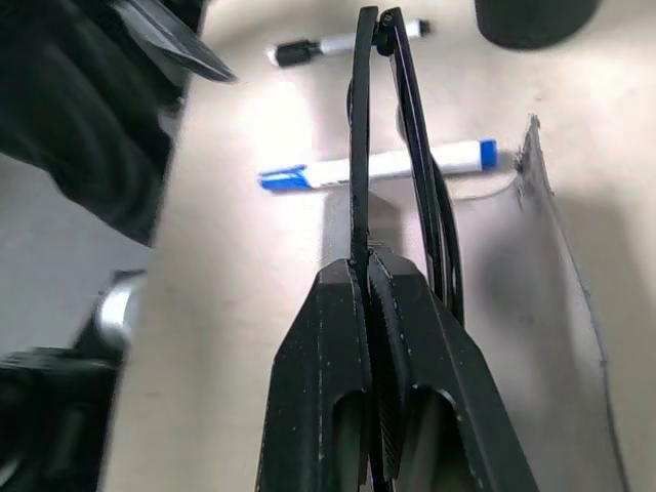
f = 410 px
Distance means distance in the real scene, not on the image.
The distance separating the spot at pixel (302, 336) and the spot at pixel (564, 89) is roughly twenty-two centimetres.
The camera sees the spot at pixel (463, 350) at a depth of six centimetres.
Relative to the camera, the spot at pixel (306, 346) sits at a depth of six centimetres.
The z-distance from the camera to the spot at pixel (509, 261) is eighteen centimetres.
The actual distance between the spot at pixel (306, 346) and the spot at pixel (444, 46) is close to twenty-five centimetres.
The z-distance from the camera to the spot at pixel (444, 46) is twenty-five centimetres.
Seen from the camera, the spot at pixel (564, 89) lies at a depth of twenty-one centimetres.
